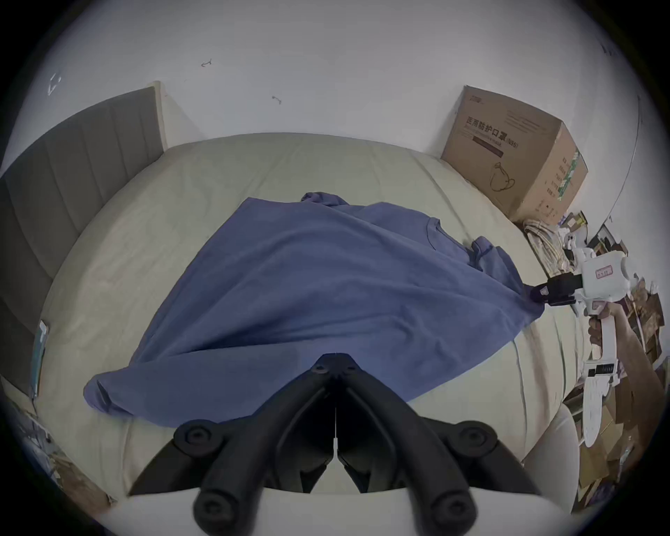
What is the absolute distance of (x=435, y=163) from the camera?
0.792 metres

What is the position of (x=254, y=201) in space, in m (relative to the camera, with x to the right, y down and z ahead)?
(-0.146, -0.122, 0.326)

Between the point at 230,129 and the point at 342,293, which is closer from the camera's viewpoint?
the point at 342,293

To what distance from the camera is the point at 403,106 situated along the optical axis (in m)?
0.714

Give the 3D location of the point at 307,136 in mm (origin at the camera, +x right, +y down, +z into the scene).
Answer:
(-118, -569, 727)

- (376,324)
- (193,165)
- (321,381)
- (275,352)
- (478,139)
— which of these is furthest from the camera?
(478,139)

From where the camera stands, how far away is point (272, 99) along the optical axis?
63.0 centimetres

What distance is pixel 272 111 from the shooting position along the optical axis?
67.4 cm

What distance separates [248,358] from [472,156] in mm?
1128

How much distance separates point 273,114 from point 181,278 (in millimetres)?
855

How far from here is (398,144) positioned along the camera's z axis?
0.876 m

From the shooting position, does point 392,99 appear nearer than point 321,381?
No

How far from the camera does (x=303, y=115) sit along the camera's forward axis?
715mm

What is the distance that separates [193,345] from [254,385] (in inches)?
3.00

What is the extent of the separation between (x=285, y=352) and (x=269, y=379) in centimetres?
2.9

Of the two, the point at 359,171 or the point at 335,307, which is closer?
the point at 335,307

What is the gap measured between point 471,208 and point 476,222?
0.091 metres

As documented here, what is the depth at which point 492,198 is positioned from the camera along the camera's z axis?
0.648 metres

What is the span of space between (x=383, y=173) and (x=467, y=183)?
0.495 meters

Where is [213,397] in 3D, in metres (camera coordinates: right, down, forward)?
(-0.109, 0.114, 0.130)

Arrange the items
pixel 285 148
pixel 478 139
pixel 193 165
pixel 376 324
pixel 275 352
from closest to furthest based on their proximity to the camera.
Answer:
pixel 275 352 < pixel 376 324 < pixel 193 165 < pixel 285 148 < pixel 478 139

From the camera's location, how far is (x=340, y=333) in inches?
7.76

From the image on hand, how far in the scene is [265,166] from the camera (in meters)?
0.464
